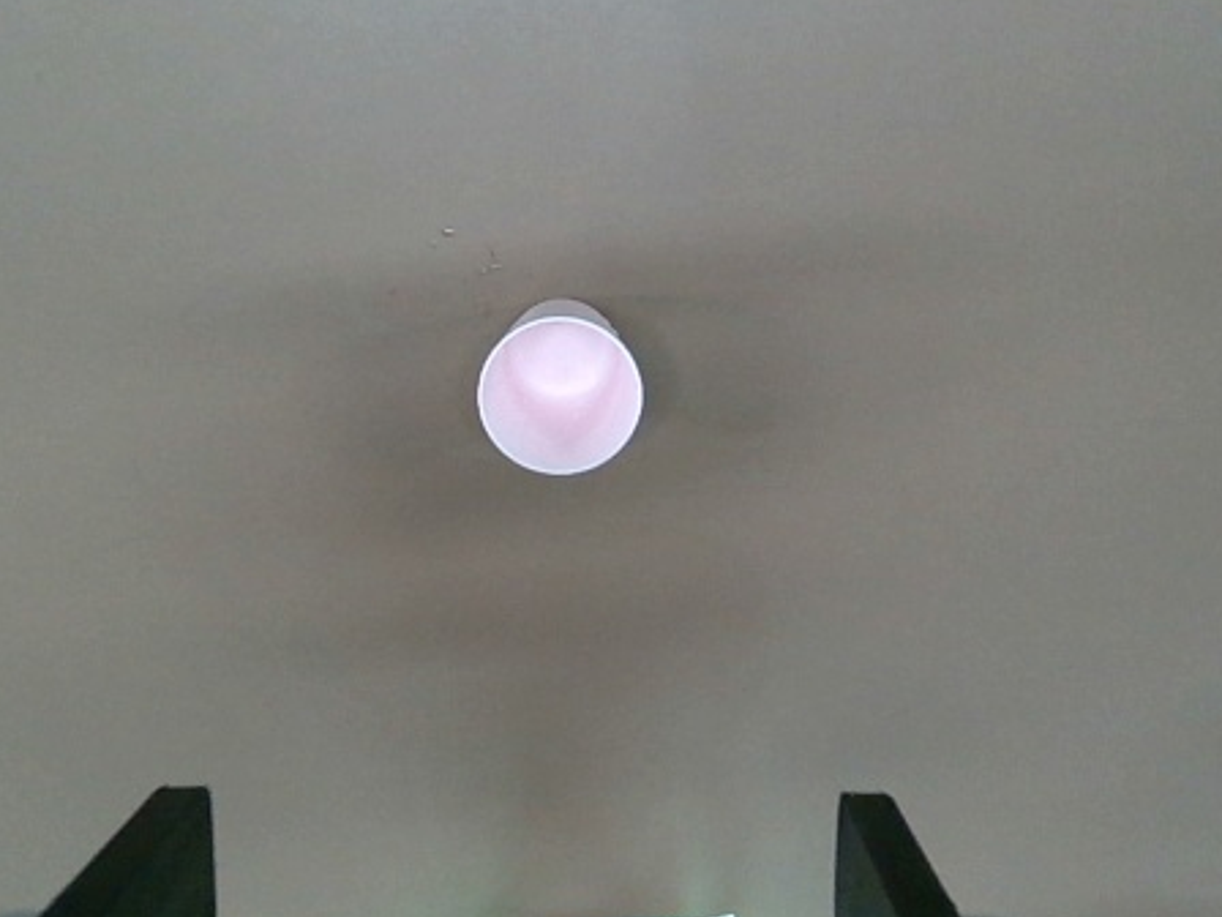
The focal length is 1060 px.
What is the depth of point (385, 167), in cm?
53.0
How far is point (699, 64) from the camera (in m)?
0.517
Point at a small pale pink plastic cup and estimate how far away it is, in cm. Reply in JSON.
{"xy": [563, 388], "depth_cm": 52.8}
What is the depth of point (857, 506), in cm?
60.2
